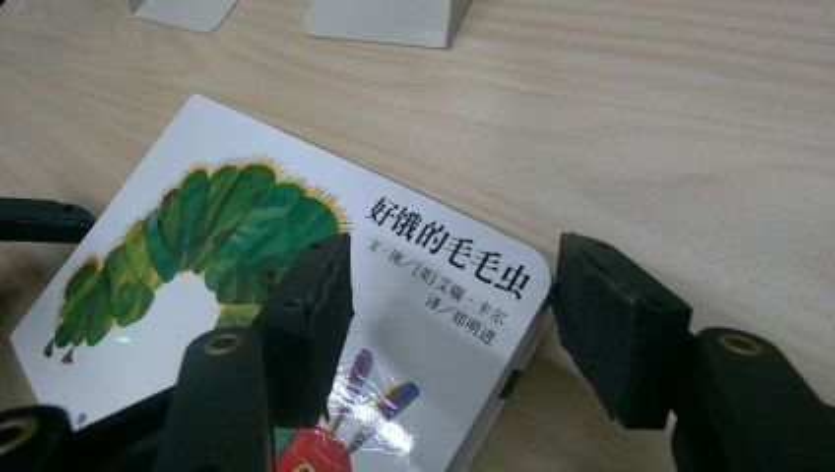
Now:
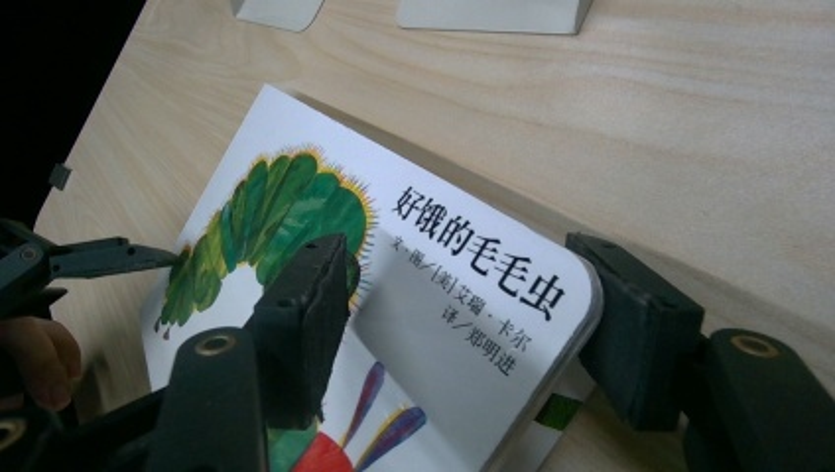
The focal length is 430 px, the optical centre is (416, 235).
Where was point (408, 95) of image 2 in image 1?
[312, 89]
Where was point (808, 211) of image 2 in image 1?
[592, 164]
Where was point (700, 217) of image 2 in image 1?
[530, 171]
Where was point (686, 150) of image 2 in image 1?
[521, 128]
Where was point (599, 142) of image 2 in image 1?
[464, 124]
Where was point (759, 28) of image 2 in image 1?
[562, 52]
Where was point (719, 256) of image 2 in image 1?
[543, 196]
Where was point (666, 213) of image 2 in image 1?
[509, 170]
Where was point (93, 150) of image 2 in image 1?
out of view
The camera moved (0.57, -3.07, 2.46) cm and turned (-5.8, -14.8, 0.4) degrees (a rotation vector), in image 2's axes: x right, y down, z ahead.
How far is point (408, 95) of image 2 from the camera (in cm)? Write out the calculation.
In image 1: (312, 89)
Lens distortion: small
With the camera's turn undone = (312, 89) rotated by (5.8, 14.8, -0.4) degrees = (422, 44)
Disparity in y = 44 - 95 = -51 px
Pixels from centre = 44 - 235 = -191 px
Depth = (focal length · move down - pixels from centre · move ahead) / disparity = (430 · (-3.07) - (-191) · 2.46) / (-51) = (-1320.1 - (-469.86)) / (-51) = -850.24 / (-51) = 16.7 cm
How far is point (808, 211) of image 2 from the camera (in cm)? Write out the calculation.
In image 1: (592, 164)
Lens distortion: small
With the camera's turn undone = (592, 164) rotated by (5.8, 14.8, -0.4) degrees = (747, 101)
Disparity in y = 101 - 211 = -110 px
Pixels from centre = 101 - 235 = -134 px
Depth = (focal length · move down - pixels from centre · move ahead) / disparity = (430 · (-3.07) - (-134) · 2.46) / (-110) = (-1320.1 - (-329.64)) / (-110) = -990.46 / (-110) = 9.0 cm
